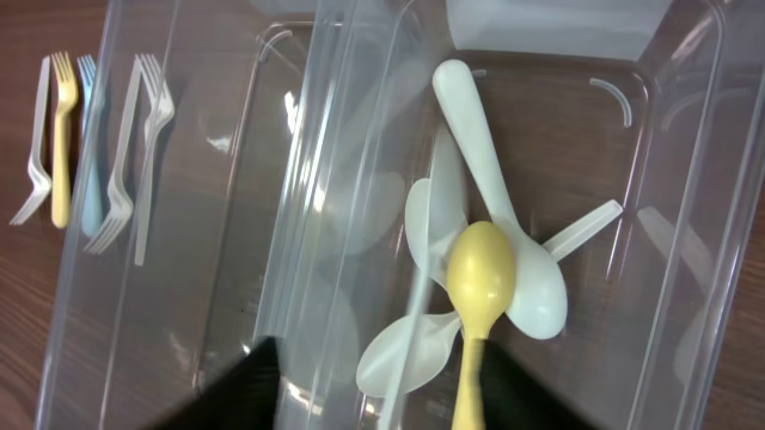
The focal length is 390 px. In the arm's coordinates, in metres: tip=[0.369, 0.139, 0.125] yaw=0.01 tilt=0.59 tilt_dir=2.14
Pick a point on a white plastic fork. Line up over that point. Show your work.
White plastic fork: at (41, 179)
Going straight down, the gripper lands at: (448, 297)
Offset right in the image ≈ -0.387 m
Offset up in the image ≈ 0.080 m
Image right, in the arm's axes = (cos(yaw), sin(yaw)) = (cos(0.01), sin(0.01)) = (1.000, 0.010)
Image up, in the arm's axes = (-sin(yaw), cos(yaw)) = (-0.010, 1.000)
Move = offset right · image right + offset up · image up = -0.387 · (1.000, 0.010) + 0.080 · (-0.010, 1.000) = (-0.388, 0.076) m
New position = tip + move = (0.369, 0.139) + (-0.388, 0.076) = (-0.019, 0.215) m
Distance to move = √((-0.388)² + 0.076²) = 0.395 m
Lined up to begin with (within 0.02 m)? 0.395 ≥ 0.02, so no
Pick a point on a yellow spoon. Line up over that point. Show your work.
Yellow spoon: at (482, 260)
Going straight down, the gripper lands at: (448, 297)
Offset right in the image ≈ 0.016 m
Offset up in the image ≈ 0.018 m
Image right, in the arm's axes = (cos(yaw), sin(yaw)) = (cos(0.01), sin(0.01)) = (1.000, 0.010)
Image up, in the arm's axes = (-sin(yaw), cos(yaw)) = (-0.010, 1.000)
Move = offset right · image right + offset up · image up = 0.016 · (1.000, 0.010) + 0.018 · (-0.010, 1.000) = (0.016, 0.018) m
New position = tip + move = (0.369, 0.139) + (0.016, 0.018) = (0.385, 0.157) m
Distance to move = √(0.016² + 0.018²) = 0.024 m
Lined up to begin with (within 0.02 m)? 0.024 ≥ 0.02, so no
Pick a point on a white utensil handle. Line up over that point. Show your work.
White utensil handle: at (456, 88)
Going straight down, the gripper lands at: (448, 297)
Offset right in the image ≈ 0.001 m
Offset up in the image ≈ 0.112 m
Image right, in the arm's axes = (cos(yaw), sin(yaw)) = (cos(0.01), sin(0.01)) = (1.000, 0.010)
Image up, in the arm's axes = (-sin(yaw), cos(yaw)) = (-0.010, 1.000)
Move = offset right · image right + offset up · image up = 0.001 · (1.000, 0.010) + 0.112 · (-0.010, 1.000) = (0.000, 0.112) m
New position = tip + move = (0.369, 0.139) + (0.000, 0.112) = (0.369, 0.251) m
Distance to move = √(0.000² + 0.112²) = 0.112 m
Lined up to begin with (within 0.02 m)? 0.112 ≥ 0.02, so no
